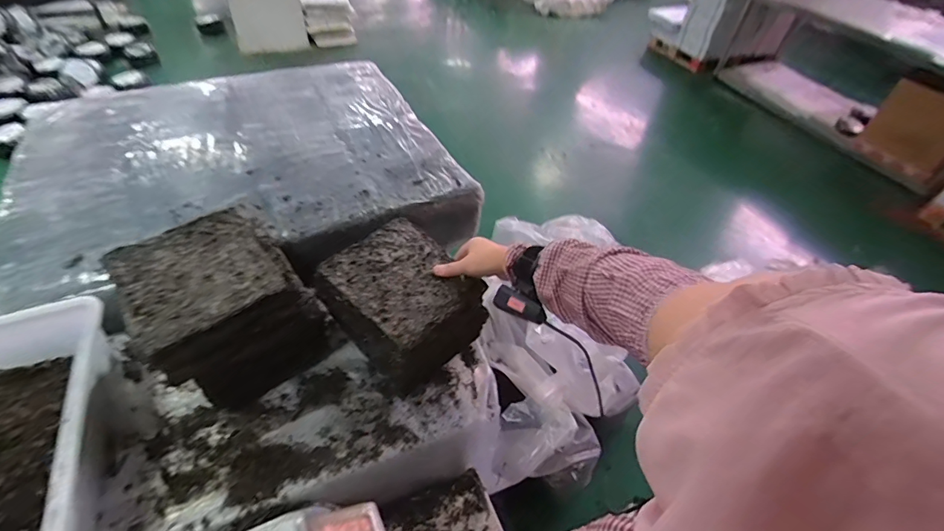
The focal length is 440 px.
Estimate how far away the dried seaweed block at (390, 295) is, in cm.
70.2
